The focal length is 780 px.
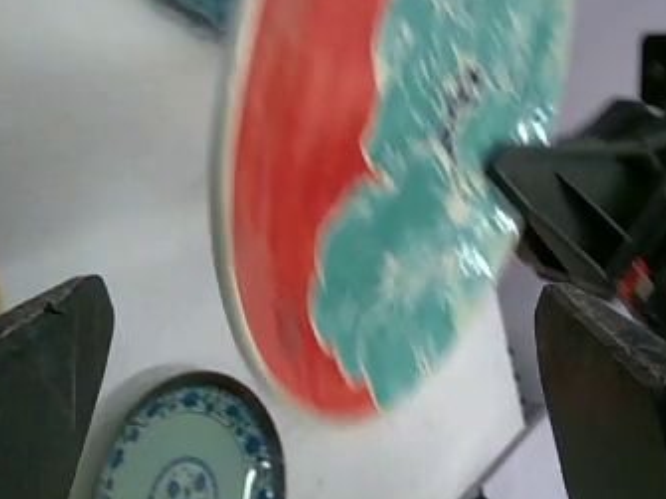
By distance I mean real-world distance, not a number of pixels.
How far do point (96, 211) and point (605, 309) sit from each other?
0.367m

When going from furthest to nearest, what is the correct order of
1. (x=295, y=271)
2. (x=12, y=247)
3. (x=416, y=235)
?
(x=12, y=247)
(x=416, y=235)
(x=295, y=271)

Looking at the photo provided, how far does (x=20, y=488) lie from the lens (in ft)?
0.378

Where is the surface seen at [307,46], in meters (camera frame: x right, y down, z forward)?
(-0.006, -0.050, 0.190)

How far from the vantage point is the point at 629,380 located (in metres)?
0.099

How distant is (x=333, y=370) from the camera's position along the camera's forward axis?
23.4 centimetres

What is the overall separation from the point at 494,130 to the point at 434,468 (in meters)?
0.449

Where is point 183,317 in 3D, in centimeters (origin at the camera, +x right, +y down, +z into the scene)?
(-9.2, 4.1, 48.7)

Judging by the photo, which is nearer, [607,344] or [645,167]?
[607,344]

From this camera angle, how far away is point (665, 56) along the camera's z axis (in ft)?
1.291

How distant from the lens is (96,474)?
16.60 inches

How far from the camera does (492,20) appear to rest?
287 mm

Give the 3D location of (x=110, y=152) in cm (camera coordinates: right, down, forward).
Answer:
(-13.0, -5.7, 45.5)

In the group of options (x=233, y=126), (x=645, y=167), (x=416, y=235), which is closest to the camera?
(x=233, y=126)

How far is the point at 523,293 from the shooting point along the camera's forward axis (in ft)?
2.823

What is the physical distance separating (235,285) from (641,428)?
107 mm

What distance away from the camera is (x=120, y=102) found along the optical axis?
1.521ft

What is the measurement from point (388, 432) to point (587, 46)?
0.423 metres

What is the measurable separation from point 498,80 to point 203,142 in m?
0.258

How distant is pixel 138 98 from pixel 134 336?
0.144 m

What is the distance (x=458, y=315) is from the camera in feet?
1.032

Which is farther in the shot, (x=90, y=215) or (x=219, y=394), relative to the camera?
(x=219, y=394)

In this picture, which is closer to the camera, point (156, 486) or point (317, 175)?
point (317, 175)
